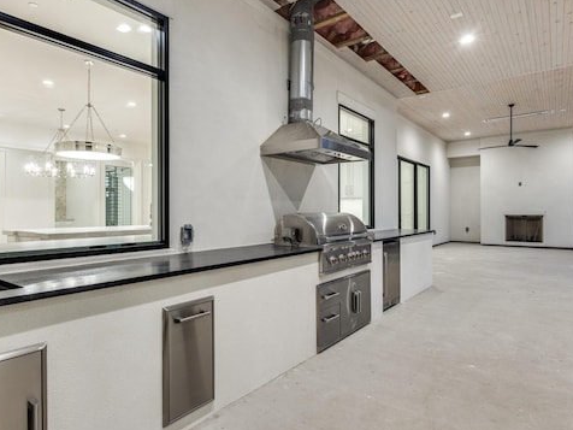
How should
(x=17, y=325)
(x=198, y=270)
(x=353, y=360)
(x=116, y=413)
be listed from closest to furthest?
(x=17, y=325), (x=116, y=413), (x=198, y=270), (x=353, y=360)

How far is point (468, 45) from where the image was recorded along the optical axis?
12.9ft

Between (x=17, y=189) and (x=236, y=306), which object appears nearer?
(x=236, y=306)

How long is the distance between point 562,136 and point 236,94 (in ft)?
34.4

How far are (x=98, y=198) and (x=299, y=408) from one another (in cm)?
810

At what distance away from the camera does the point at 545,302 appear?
14.3 feet

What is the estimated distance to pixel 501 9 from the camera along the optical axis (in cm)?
319

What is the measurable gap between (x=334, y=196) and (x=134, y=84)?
362 cm

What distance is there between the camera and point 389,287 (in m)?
4.22

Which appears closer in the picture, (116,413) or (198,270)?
(116,413)

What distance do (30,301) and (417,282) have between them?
15.1 ft

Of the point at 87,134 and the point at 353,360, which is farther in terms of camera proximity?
the point at 87,134

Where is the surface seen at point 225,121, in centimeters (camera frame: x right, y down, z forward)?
(-52, -81, 301)

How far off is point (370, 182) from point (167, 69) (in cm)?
357

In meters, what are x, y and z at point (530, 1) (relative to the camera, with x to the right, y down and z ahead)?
(2.22, -1.94, 3.07)

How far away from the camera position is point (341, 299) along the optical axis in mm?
3272

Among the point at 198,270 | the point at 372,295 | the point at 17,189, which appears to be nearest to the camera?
the point at 198,270

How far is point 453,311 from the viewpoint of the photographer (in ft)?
13.5

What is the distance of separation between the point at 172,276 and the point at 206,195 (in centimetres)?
107

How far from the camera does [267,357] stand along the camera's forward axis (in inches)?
98.0

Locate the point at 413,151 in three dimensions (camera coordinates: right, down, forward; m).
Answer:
(3.43, -1.72, 9.22)

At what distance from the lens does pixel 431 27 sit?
356 cm

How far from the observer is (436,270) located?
22.0ft
